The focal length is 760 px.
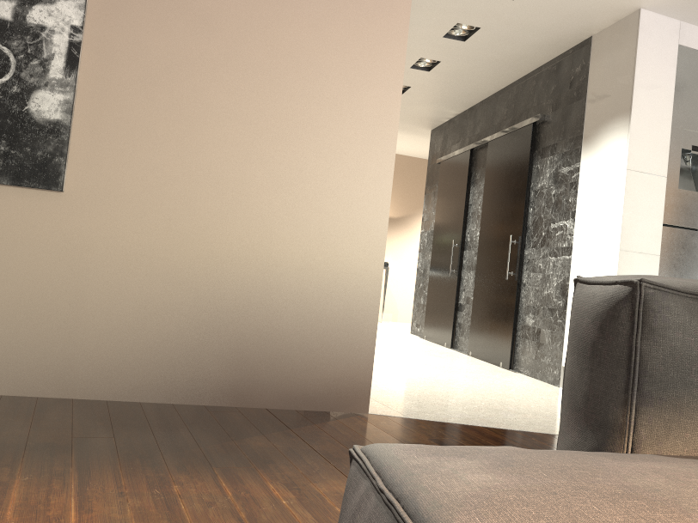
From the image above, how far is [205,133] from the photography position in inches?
135

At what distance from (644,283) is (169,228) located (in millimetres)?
2498

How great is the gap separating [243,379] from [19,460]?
1.22 meters

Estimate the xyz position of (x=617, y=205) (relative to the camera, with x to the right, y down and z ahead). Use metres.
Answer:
(1.69, -0.35, 4.61)

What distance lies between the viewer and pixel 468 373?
552 cm

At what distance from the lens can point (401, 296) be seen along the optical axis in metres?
11.3

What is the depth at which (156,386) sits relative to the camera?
339cm

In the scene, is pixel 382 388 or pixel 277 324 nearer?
pixel 277 324

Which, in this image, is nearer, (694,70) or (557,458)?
(557,458)

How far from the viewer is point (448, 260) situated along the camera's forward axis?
25.7 feet

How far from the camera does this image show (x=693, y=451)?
4.05 feet

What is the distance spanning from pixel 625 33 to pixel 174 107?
298 centimetres

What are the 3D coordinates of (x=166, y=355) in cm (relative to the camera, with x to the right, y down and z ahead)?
(-78, 40, 340)

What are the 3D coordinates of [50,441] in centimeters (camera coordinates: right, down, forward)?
(-95, 58, 258)

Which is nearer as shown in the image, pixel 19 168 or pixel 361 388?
pixel 19 168

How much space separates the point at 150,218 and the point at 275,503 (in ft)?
5.50

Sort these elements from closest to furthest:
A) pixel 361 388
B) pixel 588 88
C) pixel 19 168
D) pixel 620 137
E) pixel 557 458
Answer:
pixel 557 458, pixel 19 168, pixel 361 388, pixel 620 137, pixel 588 88

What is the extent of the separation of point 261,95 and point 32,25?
952 millimetres

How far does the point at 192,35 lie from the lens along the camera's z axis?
3.41 m

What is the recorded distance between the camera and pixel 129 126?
3373 mm

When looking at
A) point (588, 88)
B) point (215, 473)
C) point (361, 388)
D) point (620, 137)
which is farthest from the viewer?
point (588, 88)

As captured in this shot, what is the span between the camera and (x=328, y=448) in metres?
2.78

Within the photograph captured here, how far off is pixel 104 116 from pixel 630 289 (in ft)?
8.72
